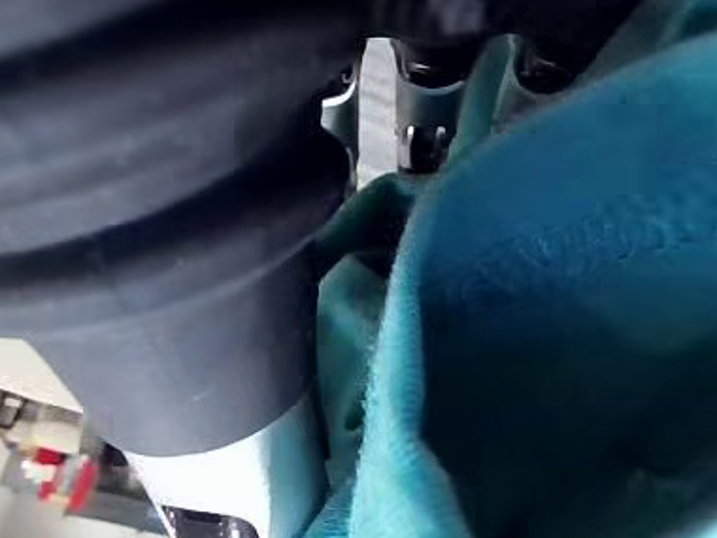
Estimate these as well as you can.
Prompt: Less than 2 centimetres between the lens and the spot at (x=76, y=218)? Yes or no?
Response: No.

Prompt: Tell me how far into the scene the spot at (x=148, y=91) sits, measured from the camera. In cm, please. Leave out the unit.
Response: 4.0

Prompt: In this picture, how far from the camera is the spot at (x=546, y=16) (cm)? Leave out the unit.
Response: 6.4

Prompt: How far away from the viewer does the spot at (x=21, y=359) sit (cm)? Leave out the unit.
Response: 39.0

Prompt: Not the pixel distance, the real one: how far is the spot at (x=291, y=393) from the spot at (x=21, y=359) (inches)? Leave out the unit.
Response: 16.0

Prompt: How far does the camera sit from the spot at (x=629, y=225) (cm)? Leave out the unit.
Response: 6.4

